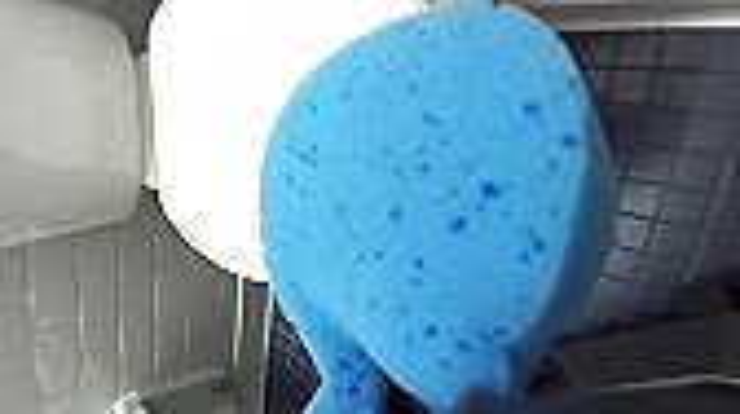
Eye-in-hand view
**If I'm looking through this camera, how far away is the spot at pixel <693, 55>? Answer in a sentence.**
It's 510 millimetres away.

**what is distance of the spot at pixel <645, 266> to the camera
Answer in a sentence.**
I'd say 568 millimetres.

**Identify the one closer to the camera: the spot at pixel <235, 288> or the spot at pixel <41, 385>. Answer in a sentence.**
The spot at pixel <41, 385> is the nearer one.

